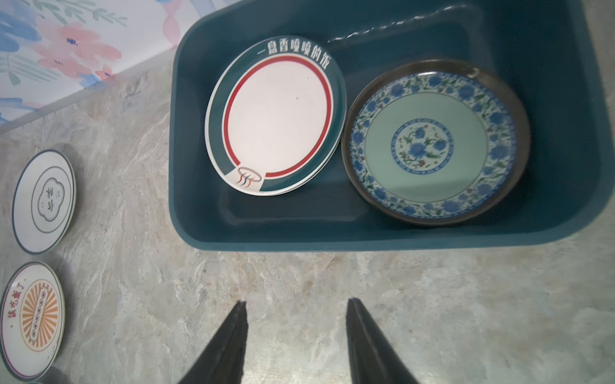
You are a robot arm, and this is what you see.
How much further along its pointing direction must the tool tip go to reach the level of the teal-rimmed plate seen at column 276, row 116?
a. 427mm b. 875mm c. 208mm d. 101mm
c.
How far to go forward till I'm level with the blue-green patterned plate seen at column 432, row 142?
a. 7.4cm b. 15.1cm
b.
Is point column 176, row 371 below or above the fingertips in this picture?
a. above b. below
b.
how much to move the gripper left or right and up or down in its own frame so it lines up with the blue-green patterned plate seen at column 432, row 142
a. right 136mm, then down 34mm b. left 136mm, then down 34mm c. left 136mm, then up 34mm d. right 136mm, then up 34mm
d.
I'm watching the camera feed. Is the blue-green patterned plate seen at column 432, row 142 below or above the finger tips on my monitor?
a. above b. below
a.
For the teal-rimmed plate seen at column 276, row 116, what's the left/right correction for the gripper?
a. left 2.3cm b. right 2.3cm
a.
